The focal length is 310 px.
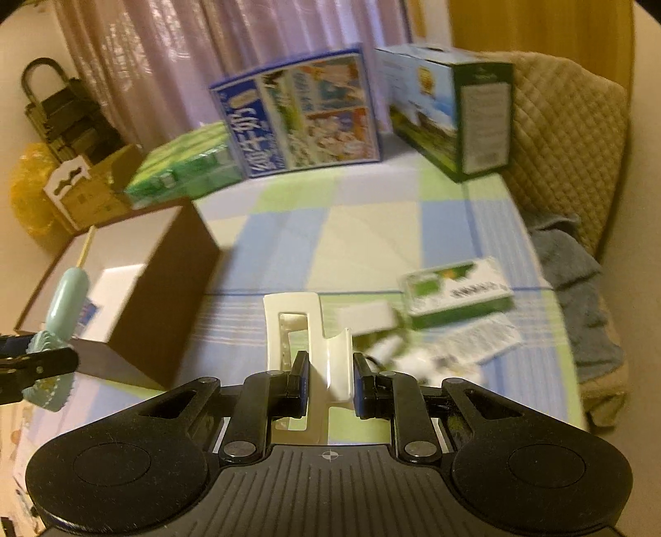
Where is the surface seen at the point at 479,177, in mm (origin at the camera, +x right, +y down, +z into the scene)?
(253, -183, 460)

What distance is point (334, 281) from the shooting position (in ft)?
1.28

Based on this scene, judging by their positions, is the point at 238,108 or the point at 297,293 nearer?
the point at 297,293

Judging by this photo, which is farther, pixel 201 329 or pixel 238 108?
pixel 238 108

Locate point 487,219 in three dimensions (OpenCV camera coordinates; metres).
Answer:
(0.225, -0.094, 0.398)

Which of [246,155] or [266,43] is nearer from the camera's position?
[246,155]

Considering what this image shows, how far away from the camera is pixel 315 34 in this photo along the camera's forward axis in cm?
103.9

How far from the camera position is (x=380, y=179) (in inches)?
20.23

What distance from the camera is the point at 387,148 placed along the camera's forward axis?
0.58 m

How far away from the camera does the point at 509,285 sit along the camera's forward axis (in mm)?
324

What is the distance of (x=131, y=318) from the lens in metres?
0.28

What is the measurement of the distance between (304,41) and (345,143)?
1.01 m

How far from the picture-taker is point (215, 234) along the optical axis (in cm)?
52.2

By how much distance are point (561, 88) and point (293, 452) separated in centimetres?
74.7

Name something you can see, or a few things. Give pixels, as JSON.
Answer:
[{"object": "white hair clip", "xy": [308, 331]}]

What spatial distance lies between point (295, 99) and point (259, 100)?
0.218 ft

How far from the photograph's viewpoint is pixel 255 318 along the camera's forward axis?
1.247 feet

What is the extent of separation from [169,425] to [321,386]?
76 mm
